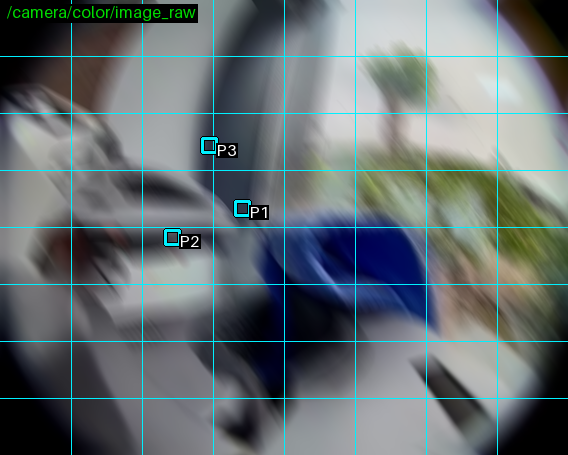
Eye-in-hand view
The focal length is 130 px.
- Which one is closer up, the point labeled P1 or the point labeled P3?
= point labeled P3
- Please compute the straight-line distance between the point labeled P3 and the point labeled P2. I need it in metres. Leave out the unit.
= 0.218
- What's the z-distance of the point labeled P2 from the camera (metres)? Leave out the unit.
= 0.060
